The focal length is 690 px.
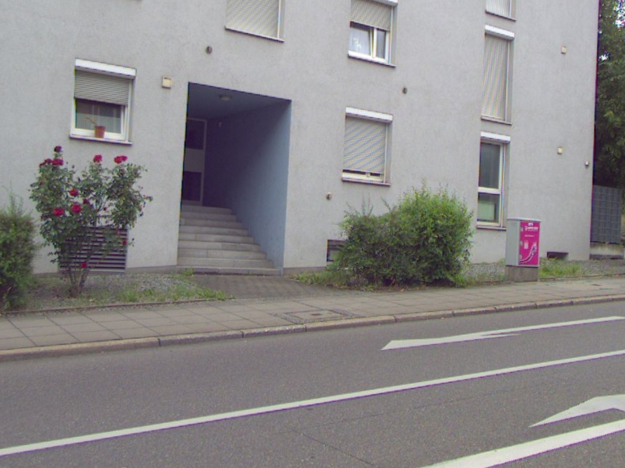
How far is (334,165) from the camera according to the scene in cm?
1567

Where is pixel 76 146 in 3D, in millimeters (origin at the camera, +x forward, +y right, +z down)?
(12179, -4301, -1534)

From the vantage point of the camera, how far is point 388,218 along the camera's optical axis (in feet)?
43.1

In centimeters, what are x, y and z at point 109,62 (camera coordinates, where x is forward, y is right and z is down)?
(1247, -379, -308)

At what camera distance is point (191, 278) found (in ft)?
40.9

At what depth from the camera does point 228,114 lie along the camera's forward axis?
1696cm

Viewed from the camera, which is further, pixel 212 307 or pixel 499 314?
pixel 499 314

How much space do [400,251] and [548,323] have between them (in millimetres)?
3937

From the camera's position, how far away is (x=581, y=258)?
20.0 m

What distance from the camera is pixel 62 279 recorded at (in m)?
10.6

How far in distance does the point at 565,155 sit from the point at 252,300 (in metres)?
13.2

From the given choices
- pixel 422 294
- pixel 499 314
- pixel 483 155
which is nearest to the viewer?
pixel 499 314

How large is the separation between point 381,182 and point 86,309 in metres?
8.76

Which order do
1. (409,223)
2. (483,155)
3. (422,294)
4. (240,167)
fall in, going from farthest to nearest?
(483,155) → (240,167) → (409,223) → (422,294)

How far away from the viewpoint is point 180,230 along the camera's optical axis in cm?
1485

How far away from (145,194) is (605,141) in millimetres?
15210

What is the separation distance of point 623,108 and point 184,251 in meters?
14.8

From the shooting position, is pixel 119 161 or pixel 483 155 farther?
pixel 483 155

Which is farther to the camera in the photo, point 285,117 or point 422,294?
point 285,117

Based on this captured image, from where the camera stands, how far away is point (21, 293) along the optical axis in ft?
31.5

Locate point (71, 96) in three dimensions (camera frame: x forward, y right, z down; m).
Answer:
(12.45, -4.50, -2.47)

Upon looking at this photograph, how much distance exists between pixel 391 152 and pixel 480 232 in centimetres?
371

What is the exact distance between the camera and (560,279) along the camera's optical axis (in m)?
14.8
